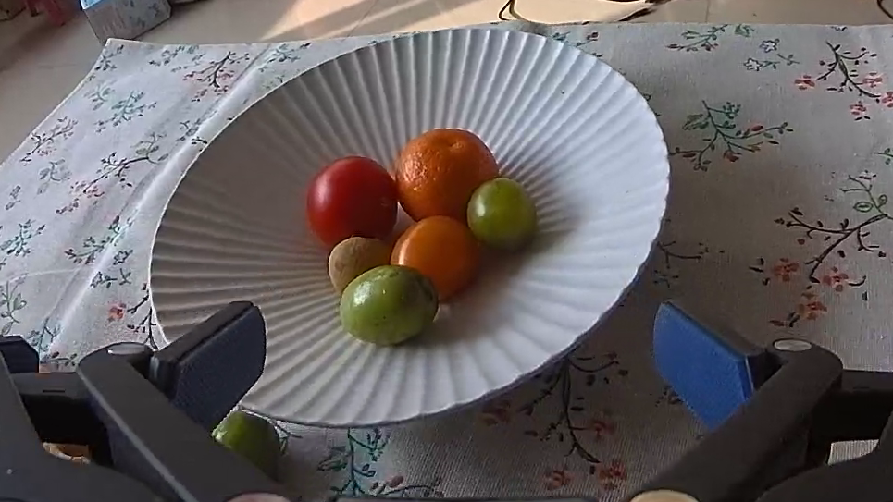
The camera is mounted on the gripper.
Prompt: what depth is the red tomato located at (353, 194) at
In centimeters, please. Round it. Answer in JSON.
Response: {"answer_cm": 27}

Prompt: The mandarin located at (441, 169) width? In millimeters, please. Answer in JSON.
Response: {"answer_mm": 40}

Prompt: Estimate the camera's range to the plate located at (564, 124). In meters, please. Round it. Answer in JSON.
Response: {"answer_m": 0.28}

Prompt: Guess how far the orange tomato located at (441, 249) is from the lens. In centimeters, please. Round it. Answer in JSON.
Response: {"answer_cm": 24}

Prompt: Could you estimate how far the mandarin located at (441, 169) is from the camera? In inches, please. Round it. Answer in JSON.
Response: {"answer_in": 10}

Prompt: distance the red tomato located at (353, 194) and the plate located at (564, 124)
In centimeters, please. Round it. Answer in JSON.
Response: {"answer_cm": 9}

